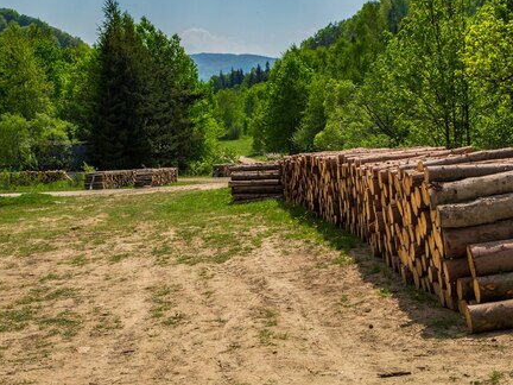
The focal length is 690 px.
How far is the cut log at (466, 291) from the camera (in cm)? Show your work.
Edges: (466, 277), (466, 303)
Physical size ≈ 32.2 cm
Size in pixels = 303 − 277 = 26 px
Distance = focal length × physical size / size in pixels = 690 × 32.2 / 26 = 854.5 cm
